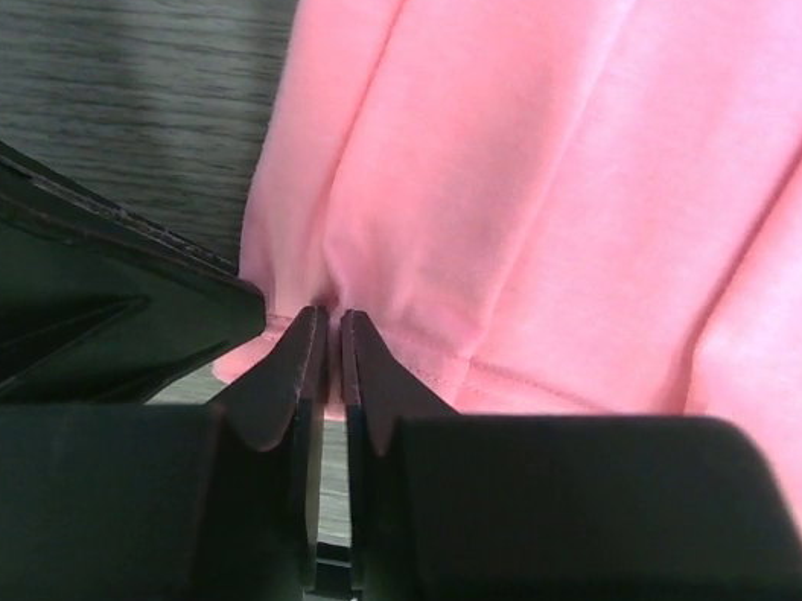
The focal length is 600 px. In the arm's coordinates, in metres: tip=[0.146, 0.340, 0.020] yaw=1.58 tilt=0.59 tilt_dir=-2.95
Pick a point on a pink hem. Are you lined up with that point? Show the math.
Pink hem: at (525, 394)
Spot straight below the gripper: (333, 328)
Gap right in the image: about 0.050 m
Gap up in the image: about -0.016 m
Image right, in the arm's axes = (cos(yaw), sin(yaw)) = (cos(1.58), sin(1.58)) = (-0.009, 1.000)
Image up, in the arm's axes = (-sin(yaw), cos(yaw)) = (-1.000, -0.009)
Move = gap right * image right + gap up * image up = 0.050 * (-0.009, 1.000) + (-0.016) * (-1.000, -0.009) = (0.016, 0.050) m
Target = tip + move = (0.146, 0.340) + (0.016, 0.050) = (0.162, 0.390) m
Distance to move = sqrt(0.016^2 + 0.050^2) = 0.052 m
Lined up (within 0.02 m)? 0.052 >= 0.02, so no
